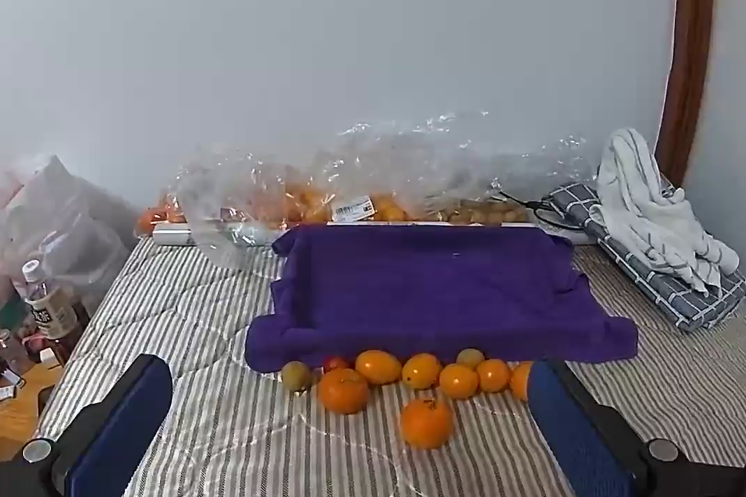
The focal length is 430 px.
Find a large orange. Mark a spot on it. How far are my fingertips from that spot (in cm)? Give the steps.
Where the fingertips would meet: at (352, 346), depth ~ 13.1 cm
Large orange: at (343, 389), depth ~ 33.4 cm
Forward = object depth - fingertip depth = 33.4 - 13.1 = 20.3 cm
Right of the fingertips ~ -0.7 cm
Down from the fingertips ~ 9.1 cm
Total distance = sqrt(forward**2 + right**2 + down**2) = sqrt(20.3**2 + (-0.7)**2 + 9.1**2) = 22.3 cm
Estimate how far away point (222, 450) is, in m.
0.303
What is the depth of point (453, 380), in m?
0.345
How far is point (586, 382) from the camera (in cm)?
35.9
